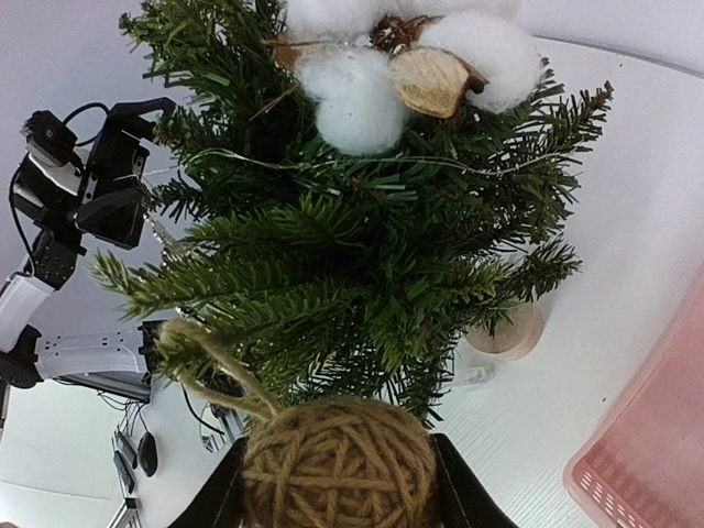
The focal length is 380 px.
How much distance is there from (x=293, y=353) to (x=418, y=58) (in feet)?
0.335

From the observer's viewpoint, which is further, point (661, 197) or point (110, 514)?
point (110, 514)

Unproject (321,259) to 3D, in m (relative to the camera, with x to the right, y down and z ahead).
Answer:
(-0.007, -0.002, 0.122)

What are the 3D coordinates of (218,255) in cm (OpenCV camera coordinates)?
(-3.6, -0.3, 10.4)

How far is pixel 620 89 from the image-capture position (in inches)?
14.09

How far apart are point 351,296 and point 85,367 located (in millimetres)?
587

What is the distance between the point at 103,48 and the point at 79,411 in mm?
1258

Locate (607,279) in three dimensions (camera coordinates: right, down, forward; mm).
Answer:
(262, 15, 314)

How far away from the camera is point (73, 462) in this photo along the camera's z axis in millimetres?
1188

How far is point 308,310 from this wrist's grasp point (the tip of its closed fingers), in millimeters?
43

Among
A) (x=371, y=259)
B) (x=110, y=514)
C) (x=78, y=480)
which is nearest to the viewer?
(x=371, y=259)

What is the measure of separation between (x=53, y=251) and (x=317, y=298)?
0.416 metres

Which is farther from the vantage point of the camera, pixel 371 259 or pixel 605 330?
pixel 605 330

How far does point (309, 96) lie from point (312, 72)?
0.010 metres

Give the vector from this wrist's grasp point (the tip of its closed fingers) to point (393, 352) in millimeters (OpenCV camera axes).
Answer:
(15, -26, 15)

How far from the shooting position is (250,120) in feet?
0.425

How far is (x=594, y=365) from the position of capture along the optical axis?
295 millimetres

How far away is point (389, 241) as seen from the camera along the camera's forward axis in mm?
123

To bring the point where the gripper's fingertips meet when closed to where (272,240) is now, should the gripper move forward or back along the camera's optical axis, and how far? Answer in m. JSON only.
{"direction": "forward", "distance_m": 0.019}

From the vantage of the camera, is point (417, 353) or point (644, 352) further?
point (644, 352)

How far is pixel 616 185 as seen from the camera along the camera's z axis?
0.335m

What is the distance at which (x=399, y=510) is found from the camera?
65 mm

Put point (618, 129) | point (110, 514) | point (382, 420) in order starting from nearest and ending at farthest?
point (382, 420) → point (618, 129) → point (110, 514)

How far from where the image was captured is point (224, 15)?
12.6 cm

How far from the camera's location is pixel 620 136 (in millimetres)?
344

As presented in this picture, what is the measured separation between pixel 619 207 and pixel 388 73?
364 millimetres

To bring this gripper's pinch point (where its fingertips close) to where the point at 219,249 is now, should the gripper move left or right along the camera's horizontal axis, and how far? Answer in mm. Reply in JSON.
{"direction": "left", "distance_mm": 36}
